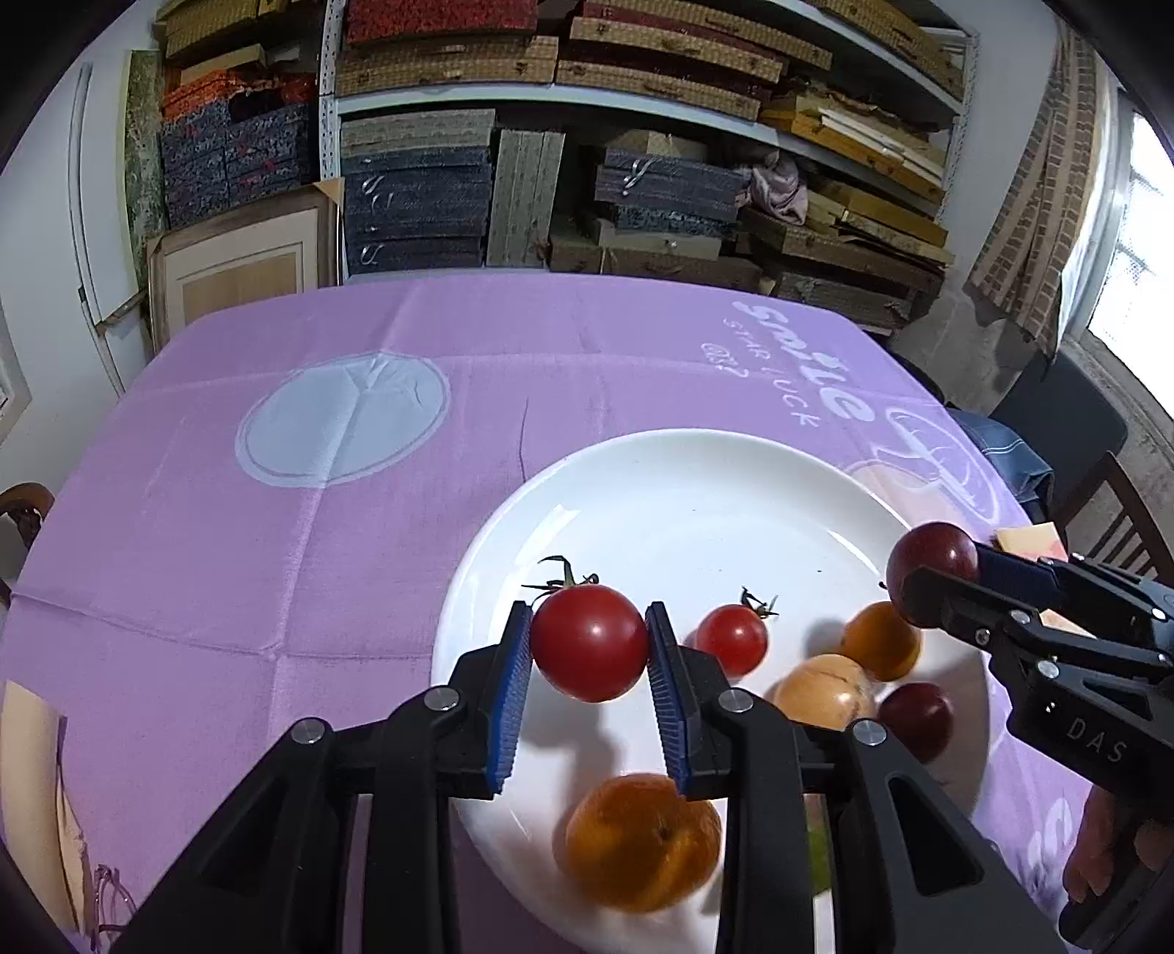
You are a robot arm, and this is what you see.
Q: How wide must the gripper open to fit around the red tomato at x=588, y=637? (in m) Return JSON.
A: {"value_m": 0.031}
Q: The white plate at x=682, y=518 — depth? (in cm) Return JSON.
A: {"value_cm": 23.2}
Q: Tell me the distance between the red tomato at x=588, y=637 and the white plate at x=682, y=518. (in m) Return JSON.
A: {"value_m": 0.136}
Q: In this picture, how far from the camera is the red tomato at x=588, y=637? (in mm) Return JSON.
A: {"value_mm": 107}
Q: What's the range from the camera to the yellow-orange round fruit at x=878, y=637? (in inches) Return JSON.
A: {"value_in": 6.4}
